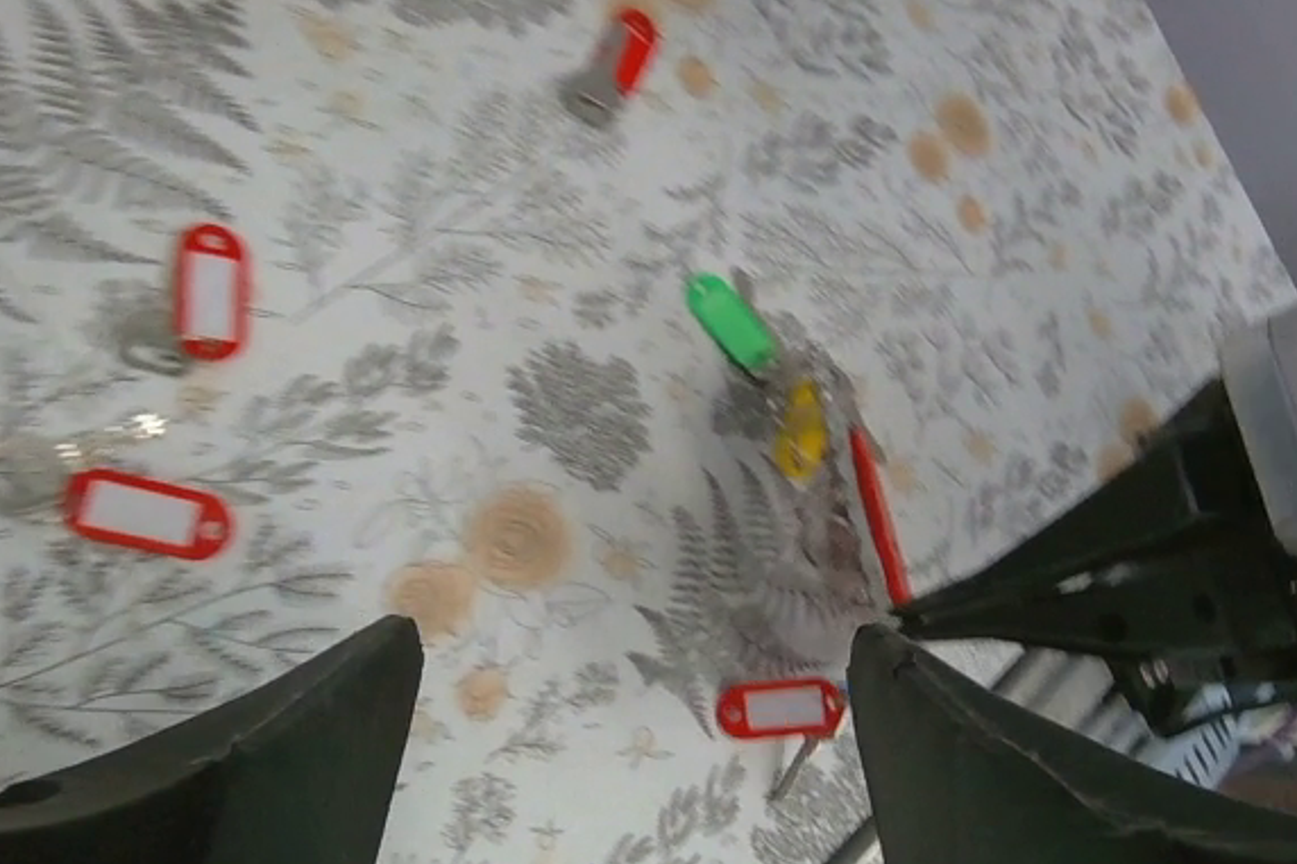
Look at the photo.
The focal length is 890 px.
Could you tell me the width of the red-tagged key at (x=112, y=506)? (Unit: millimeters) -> Approximately 21 millimetres.
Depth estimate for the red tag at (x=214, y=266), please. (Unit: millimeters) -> About 294 millimetres from the camera.
